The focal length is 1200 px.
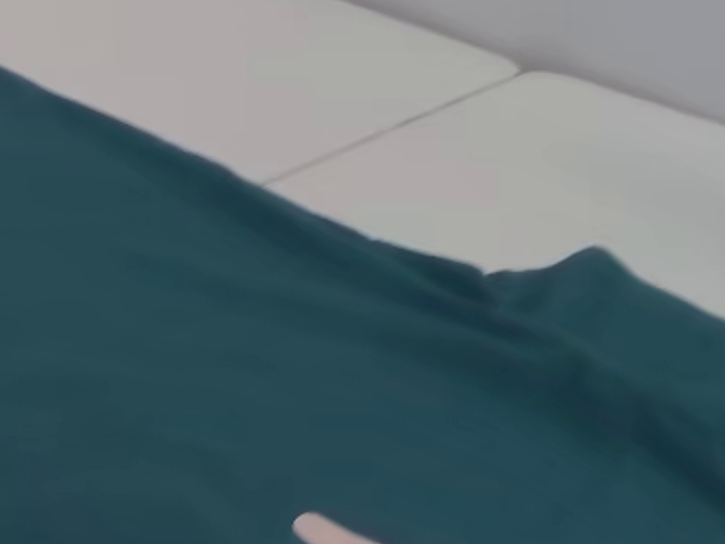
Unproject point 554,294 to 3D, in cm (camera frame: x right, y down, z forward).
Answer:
(8.3, 1.0, 52.1)

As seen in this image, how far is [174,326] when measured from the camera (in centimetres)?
45.8

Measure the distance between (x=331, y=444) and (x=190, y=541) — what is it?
69 mm

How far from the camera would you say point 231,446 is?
39.8 cm

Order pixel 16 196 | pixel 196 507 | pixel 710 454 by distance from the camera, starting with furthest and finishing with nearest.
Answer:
pixel 16 196 > pixel 710 454 > pixel 196 507

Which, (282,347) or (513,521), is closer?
(513,521)

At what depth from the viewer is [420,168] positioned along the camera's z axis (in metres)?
0.646

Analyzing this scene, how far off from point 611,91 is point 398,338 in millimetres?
406

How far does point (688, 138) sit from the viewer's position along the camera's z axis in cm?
75.9

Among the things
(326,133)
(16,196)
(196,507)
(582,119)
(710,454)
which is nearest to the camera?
(196,507)

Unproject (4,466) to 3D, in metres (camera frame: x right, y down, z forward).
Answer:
(-0.110, 0.060, 0.372)

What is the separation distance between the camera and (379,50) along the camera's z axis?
822 millimetres

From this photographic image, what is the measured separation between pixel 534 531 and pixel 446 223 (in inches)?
9.06

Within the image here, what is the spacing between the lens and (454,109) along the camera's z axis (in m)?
0.740

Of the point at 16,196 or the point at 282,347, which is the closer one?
the point at 282,347

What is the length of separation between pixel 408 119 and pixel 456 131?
0.030m

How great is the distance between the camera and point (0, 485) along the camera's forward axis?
1.192 ft

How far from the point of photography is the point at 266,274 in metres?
0.504

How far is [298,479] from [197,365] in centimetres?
7.2

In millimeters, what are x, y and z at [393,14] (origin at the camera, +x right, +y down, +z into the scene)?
(23, -195, 910)

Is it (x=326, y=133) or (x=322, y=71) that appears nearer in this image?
(x=326, y=133)

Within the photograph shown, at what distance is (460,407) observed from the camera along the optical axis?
0.437 metres

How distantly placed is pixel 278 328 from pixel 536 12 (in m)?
0.456
